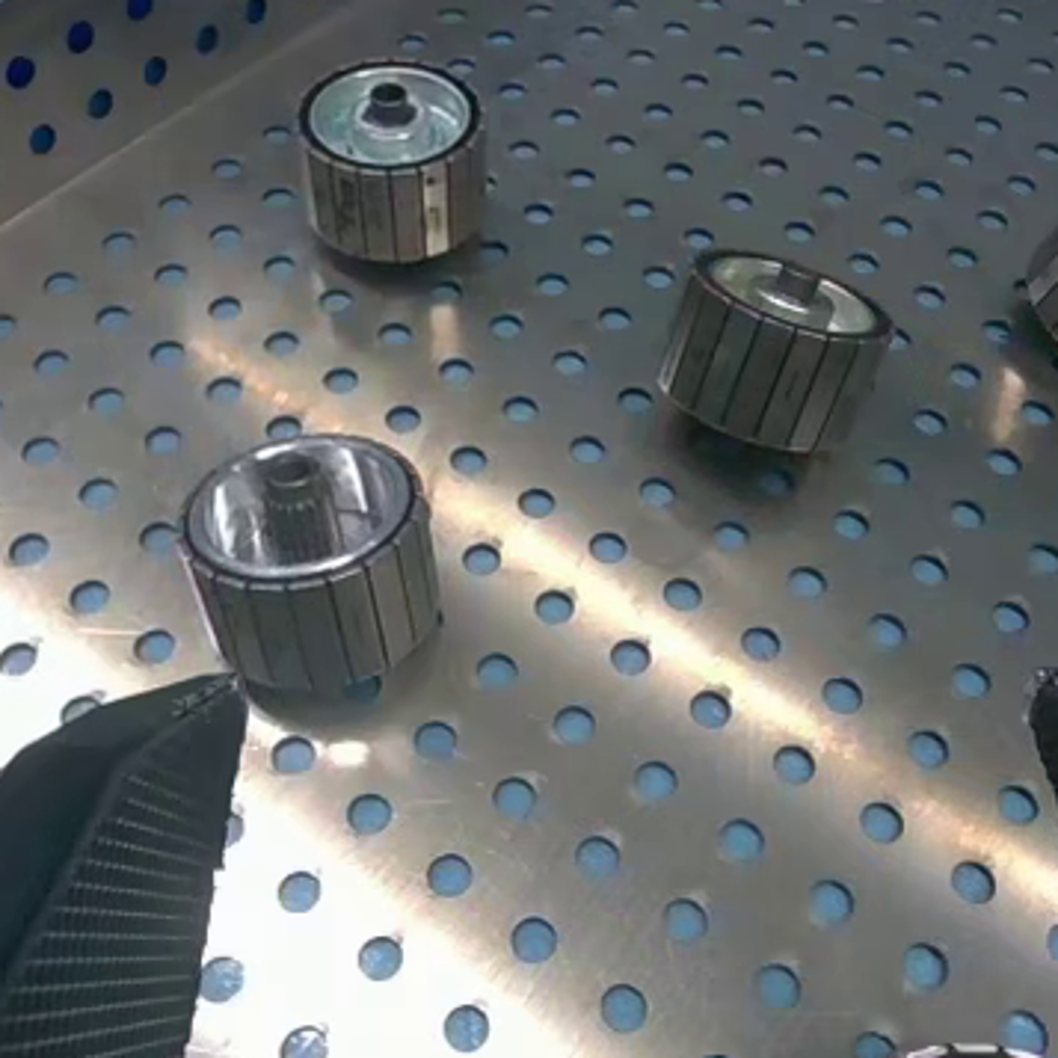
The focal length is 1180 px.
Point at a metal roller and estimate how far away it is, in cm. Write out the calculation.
Pixel: (306, 534)
Edge pixels: (203, 600), (428, 525)
Size in the image = √((428 − 203)² + (600 − 525)²) = 237 px
True size ≈ 3.6 cm
Depth = focal length × true size ÷ size in the image = 1180 × 3.6 ÷ 237 = 17.9 cm
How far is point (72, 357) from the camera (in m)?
0.235
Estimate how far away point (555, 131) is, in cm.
28.1
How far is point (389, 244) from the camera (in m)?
0.242
